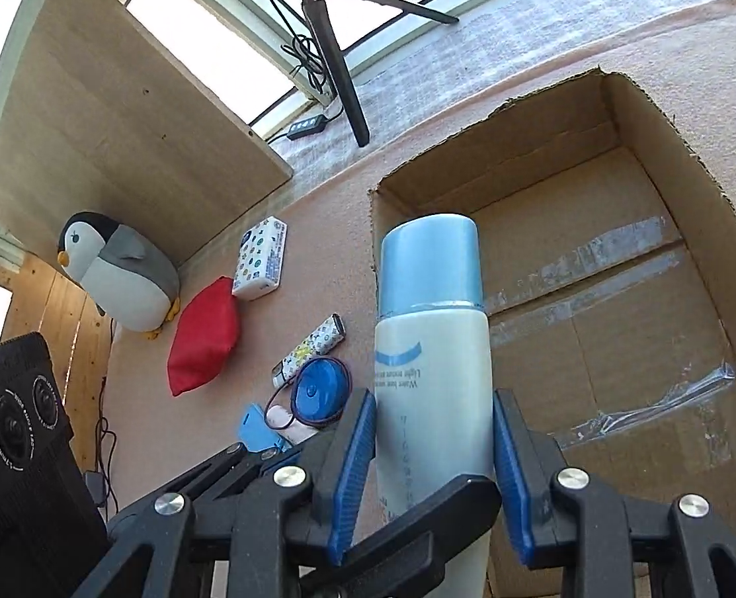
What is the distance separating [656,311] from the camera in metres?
0.171

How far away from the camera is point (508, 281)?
235 mm

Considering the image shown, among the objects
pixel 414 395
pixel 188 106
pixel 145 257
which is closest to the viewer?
pixel 414 395

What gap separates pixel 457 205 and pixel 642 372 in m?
0.158

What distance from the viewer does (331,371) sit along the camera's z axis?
0.958 ft

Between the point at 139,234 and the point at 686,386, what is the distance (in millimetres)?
626

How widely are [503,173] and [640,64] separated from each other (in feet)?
0.500

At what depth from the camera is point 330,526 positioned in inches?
2.57

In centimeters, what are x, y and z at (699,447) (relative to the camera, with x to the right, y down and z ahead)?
(14.9, 7.0, 13.3)

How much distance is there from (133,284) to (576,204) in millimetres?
530

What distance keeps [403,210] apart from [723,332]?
203mm

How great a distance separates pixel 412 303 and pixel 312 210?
32.1 cm

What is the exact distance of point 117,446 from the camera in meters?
0.600

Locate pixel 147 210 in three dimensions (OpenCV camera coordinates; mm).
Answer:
(-315, -122, 509)

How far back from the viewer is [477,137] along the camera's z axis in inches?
8.70

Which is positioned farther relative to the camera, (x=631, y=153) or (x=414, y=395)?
(x=631, y=153)

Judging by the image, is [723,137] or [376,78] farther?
[376,78]

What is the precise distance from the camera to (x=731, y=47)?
16.9 centimetres

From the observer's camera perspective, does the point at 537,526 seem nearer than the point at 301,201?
Yes

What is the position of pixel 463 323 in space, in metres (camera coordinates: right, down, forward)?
(0.023, 0.006, 0.099)

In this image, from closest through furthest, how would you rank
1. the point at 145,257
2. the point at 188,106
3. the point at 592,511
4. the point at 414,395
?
1. the point at 592,511
2. the point at 414,395
3. the point at 188,106
4. the point at 145,257

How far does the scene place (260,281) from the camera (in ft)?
1.243

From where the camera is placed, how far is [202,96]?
37.6 centimetres
